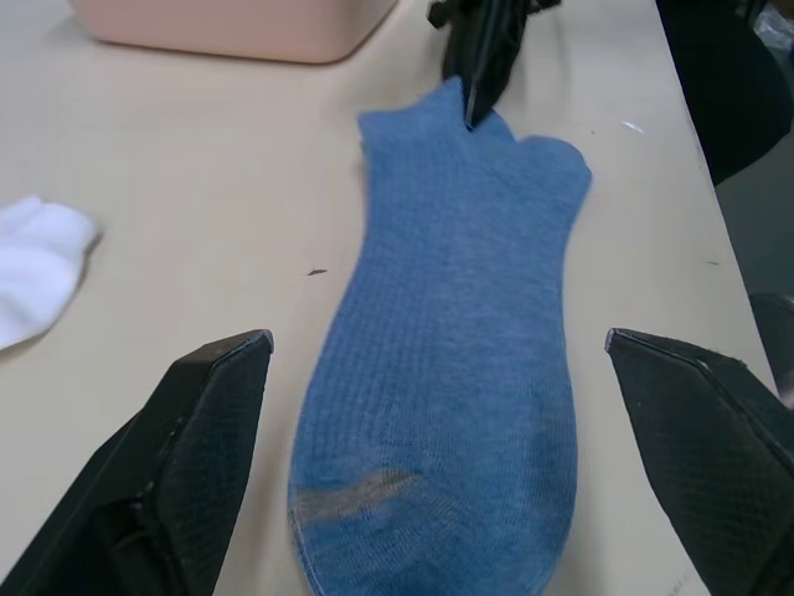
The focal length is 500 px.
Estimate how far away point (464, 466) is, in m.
0.13
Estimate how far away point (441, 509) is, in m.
0.13
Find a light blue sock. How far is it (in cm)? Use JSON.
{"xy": [434, 477], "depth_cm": 13.3}
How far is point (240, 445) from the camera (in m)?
0.08
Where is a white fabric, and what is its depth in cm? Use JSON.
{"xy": [45, 236], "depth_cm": 20.4}
